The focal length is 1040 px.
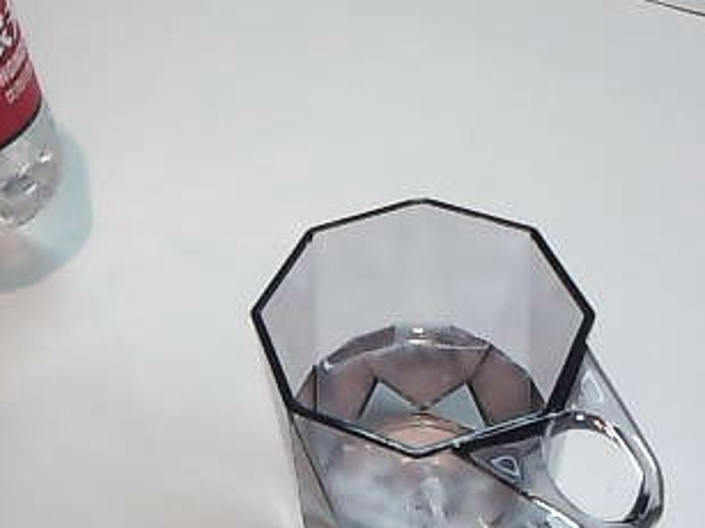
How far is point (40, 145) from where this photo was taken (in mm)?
366

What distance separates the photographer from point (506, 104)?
47.0 centimetres

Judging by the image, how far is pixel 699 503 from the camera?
33.0 cm

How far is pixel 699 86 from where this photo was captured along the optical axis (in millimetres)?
471

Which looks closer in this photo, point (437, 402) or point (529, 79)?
point (437, 402)

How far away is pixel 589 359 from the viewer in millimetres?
247

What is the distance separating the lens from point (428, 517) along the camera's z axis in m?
0.266

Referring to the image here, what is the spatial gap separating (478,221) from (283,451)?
0.385ft

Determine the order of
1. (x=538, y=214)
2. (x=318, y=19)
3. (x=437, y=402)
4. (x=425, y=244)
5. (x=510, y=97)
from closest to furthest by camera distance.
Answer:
(x=425, y=244), (x=437, y=402), (x=538, y=214), (x=510, y=97), (x=318, y=19)

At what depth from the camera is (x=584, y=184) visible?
431mm

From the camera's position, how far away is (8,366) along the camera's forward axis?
37.8 centimetres

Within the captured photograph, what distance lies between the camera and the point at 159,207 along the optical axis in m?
0.434

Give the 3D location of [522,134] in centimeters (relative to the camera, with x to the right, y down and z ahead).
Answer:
(7.3, -5.6, 45.5)

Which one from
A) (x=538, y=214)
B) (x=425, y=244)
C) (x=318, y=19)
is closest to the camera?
(x=425, y=244)

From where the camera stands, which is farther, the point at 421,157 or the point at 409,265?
the point at 421,157

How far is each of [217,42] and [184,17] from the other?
0.096 ft

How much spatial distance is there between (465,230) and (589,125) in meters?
0.199

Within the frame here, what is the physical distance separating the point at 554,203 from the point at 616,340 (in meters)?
0.073

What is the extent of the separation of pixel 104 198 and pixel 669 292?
229 millimetres

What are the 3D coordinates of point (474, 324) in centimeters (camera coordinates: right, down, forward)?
(3.5, 1.7, 29.9)

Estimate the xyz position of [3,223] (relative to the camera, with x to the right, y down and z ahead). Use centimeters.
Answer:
(-12.5, -1.4, 36.7)

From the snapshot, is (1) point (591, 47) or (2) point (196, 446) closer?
(2) point (196, 446)

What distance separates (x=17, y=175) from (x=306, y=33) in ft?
0.654
